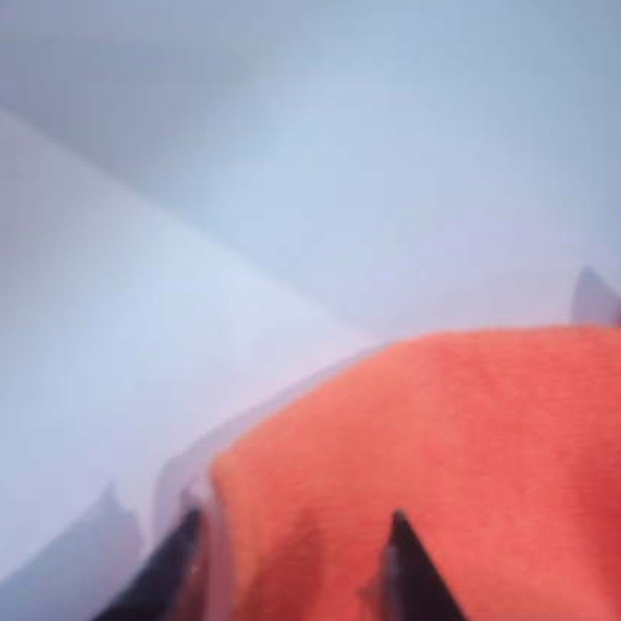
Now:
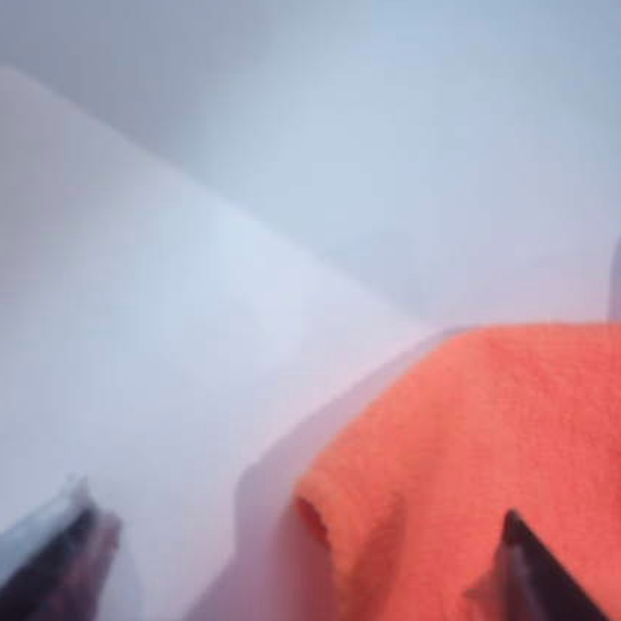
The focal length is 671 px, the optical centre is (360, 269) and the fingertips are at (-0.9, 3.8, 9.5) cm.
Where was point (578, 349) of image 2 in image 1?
[522, 351]
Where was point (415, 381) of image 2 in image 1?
[350, 383]
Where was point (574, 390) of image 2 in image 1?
[519, 391]
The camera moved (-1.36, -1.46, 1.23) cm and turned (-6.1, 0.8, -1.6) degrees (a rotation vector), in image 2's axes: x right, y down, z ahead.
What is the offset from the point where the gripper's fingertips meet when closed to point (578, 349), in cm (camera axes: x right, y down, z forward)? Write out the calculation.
In image 1: (522, 351)
Lens distortion: small
With the camera's turn undone = (522, 351) rotated by (6.1, -0.8, 1.6) degrees = (510, 283)
Disparity in x = 510 - 578 = -68 px
Pixels from centre = 510 - 360 = 150 px
Depth = (focal length * move right - pixels from centre * move ahead) / disparity = (671 * (-1.36) - 150 * 1.23) / (-68) = (-912.56 - 184.5) / (-68) = -1097.06 / (-68) = 16.1 cm
Right of the camera = (x - centre x) * depth / focal length = (578 - 360) * 16.1 / 671 = 5.2 cm
Down from the camera = (y - centre y) * depth / focal length = (349 - 269) * 16.1 / 671 = 1.9 cm
Offset = (right, down, depth) - fingertips = (5.2, 1.9, 16.1) - (-0.9, 3.8, 9.5) = (6.1, -1.9, 6.6) cm
Between the fingers? no
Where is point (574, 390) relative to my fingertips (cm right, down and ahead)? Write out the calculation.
In image 1: (519, 391)
Lens distortion: small
With the camera's turn undone = (519, 391) rotated by (6.1, -0.8, 1.6) degrees = (505, 322)
Disparity in x = 505 - 574 = -69 px
Pixels from centre = 505 - 360 = 145 px
Depth = (focal length * move right - pixels from centre * move ahead) / disparity = (671 * (-1.36) - 145 * 1.23) / (-69) = (-912.56 - 178.35) / (-69) = -1090.91 / (-69) = 15.8 cm
Right of the camera = (x - centre x) * depth / focal length = (574 - 360) * 15.8 / 671 = 5.0 cm
Down from the camera = (y - centre y) * depth / focal length = (390 - 269) * 15.8 / 671 = 2.8 cm
Offset = (right, down, depth) - fingertips = (5.0, 2.8, 15.8) - (-0.9, 3.8, 9.5) = (5.9, -1.0, 6.3) cm
Between the fingers? no
